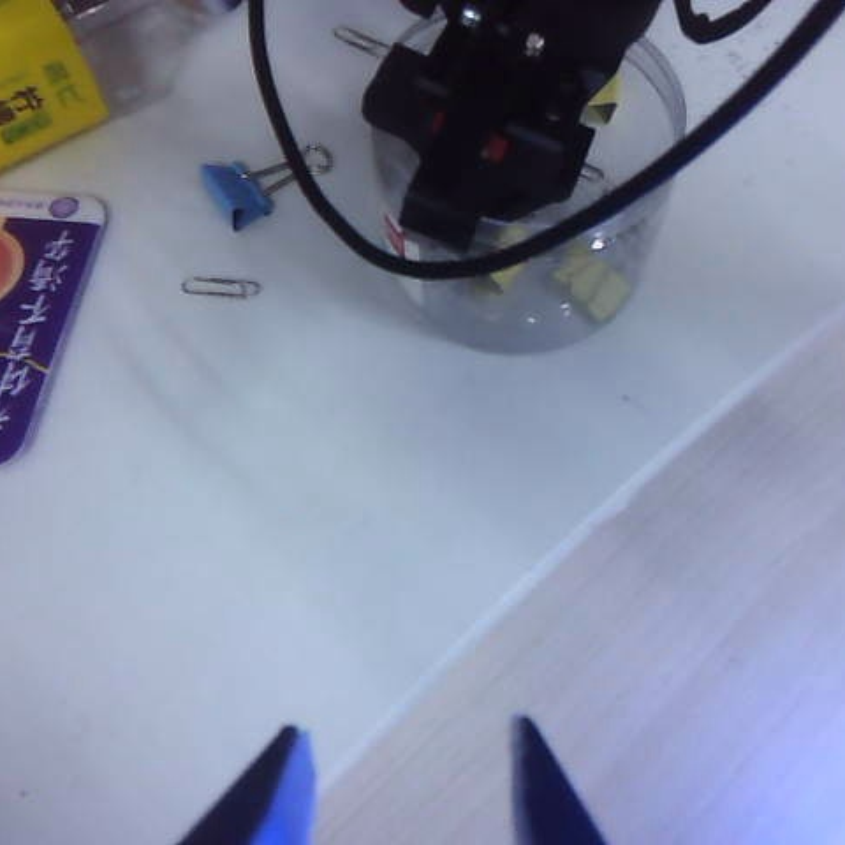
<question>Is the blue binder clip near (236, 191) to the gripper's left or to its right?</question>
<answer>left</answer>
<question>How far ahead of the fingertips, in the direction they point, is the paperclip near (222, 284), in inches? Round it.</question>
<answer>9 in</answer>
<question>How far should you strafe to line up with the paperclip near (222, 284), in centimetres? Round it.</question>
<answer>left: 9 cm</answer>
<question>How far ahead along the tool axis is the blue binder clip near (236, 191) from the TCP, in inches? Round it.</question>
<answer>10 in</answer>
